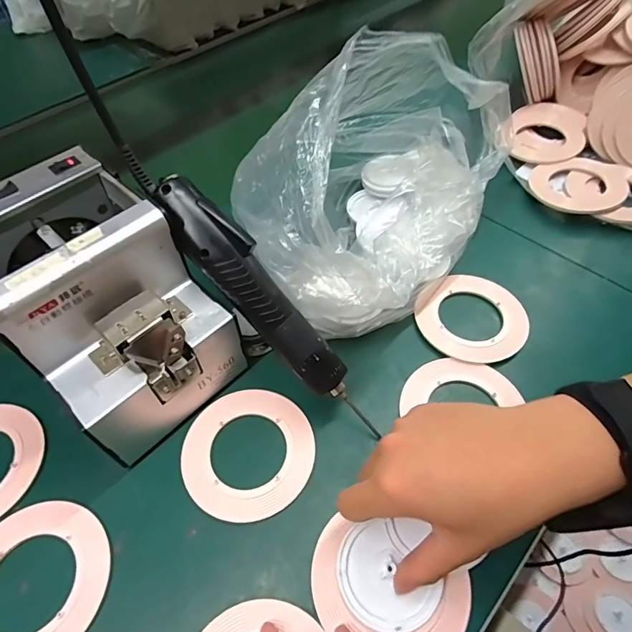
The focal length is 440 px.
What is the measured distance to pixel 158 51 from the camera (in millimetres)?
807

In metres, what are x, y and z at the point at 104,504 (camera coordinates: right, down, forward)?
(-0.156, 0.140, 0.322)

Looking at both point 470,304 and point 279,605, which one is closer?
point 279,605

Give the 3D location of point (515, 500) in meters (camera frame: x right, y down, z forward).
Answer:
(0.105, 0.097, 0.230)

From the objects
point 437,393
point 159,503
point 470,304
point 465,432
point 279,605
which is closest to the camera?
point 465,432

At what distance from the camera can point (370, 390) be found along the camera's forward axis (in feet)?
1.241

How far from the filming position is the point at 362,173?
1.711ft

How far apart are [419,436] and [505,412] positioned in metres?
0.053

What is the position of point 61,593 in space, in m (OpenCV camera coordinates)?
(-0.169, 0.185, 0.290)

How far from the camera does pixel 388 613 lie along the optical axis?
27.5cm

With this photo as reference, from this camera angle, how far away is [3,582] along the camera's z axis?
29.4 cm

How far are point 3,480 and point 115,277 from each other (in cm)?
18.2

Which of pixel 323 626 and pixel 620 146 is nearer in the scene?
pixel 323 626

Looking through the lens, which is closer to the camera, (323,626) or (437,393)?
(323,626)

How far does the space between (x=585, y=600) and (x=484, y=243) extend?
0.661 metres

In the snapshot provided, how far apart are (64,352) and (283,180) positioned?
194 millimetres

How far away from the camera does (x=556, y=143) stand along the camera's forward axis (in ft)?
1.834

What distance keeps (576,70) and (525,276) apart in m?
0.385

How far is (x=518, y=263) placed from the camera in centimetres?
45.1

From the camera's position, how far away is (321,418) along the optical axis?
35.8cm

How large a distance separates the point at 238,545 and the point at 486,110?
454 millimetres

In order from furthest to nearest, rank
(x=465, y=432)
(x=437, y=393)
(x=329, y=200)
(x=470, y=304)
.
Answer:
(x=329, y=200), (x=470, y=304), (x=437, y=393), (x=465, y=432)

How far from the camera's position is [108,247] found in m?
0.282
